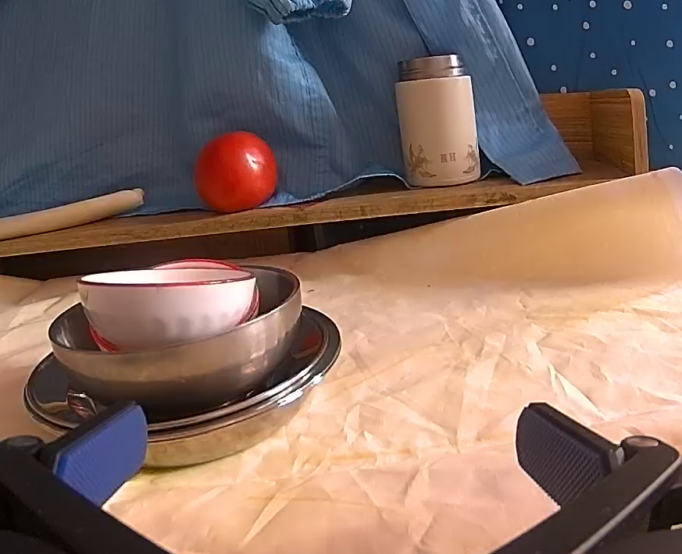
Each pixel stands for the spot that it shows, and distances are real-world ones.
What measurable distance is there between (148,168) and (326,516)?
17.36 inches

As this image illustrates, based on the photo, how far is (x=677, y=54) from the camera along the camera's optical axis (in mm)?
460

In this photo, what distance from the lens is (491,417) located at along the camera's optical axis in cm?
24.6

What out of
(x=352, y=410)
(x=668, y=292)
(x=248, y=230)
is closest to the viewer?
(x=352, y=410)

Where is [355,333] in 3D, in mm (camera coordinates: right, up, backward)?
(9, -36, -363)

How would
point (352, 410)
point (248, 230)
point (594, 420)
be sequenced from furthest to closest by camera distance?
point (248, 230)
point (352, 410)
point (594, 420)

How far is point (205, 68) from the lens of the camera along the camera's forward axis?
19.08 inches

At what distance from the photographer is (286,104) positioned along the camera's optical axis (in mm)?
495

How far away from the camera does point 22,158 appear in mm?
520

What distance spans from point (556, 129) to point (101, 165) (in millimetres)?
442

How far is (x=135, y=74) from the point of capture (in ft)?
1.69

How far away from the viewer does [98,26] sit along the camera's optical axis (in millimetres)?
503

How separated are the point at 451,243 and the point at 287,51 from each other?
222 mm

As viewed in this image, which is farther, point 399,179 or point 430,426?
point 399,179

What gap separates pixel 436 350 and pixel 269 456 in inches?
4.86

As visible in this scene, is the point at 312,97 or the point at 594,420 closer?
the point at 594,420

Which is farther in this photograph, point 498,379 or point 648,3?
point 648,3

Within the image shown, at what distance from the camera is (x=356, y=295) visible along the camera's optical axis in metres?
0.44

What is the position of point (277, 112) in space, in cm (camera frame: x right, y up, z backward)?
(-5.6, 14.6, -49.7)

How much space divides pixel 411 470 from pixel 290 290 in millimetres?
110

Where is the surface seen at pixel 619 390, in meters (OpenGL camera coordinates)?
(0.130, -0.053, -0.244)

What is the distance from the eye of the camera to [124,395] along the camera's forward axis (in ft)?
0.76

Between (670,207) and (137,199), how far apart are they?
1.534ft
